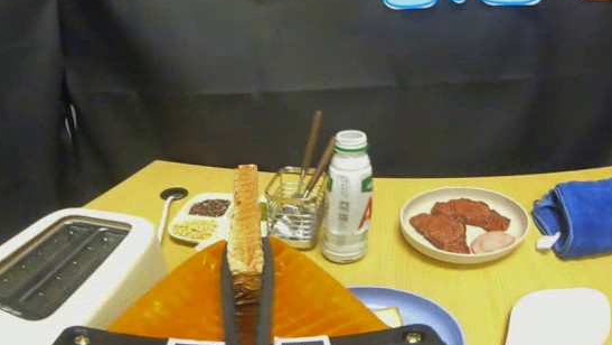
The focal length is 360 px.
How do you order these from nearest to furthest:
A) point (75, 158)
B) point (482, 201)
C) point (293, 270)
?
point (293, 270) → point (482, 201) → point (75, 158)

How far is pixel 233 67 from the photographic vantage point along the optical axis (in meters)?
0.743

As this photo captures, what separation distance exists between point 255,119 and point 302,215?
0.367 m

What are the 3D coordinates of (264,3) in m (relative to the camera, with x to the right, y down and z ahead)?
(-0.080, -0.405, 0.682)

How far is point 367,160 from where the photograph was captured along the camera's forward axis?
0.430 m

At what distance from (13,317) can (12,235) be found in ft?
2.578

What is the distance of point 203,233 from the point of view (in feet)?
1.728

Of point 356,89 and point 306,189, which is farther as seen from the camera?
point 356,89

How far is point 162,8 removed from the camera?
0.692 meters

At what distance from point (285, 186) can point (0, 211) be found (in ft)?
2.409

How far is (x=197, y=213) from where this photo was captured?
0.585 metres

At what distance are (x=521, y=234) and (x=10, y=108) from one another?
3.537ft

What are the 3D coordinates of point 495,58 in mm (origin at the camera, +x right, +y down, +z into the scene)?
(416, -243, 659)

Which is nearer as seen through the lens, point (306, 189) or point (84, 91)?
point (306, 189)

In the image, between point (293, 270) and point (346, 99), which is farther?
point (346, 99)

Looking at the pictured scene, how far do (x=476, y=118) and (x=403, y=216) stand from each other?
0.342 meters

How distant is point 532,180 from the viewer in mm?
631

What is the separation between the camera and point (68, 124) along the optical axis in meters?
0.856

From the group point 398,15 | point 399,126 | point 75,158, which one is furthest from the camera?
point 75,158

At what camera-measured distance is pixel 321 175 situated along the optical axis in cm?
53.0

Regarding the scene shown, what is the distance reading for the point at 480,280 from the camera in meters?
0.413

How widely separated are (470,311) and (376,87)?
0.544 metres

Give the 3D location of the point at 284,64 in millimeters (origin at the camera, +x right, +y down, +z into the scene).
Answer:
(-42, -260, 731)
